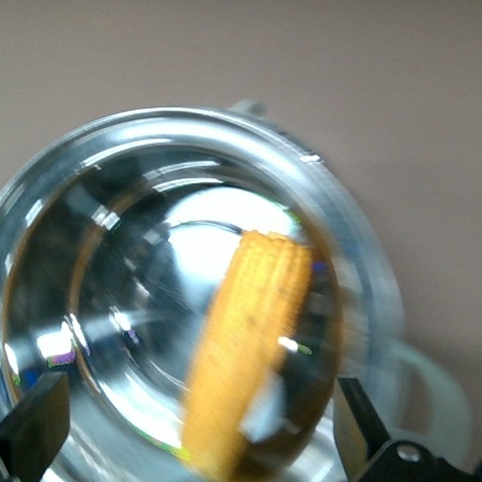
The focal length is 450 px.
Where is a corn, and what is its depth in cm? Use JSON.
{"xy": [257, 305], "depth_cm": 27.6}
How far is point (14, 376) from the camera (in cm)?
27.3
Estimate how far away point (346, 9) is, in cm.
36.6
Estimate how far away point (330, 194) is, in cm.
22.7
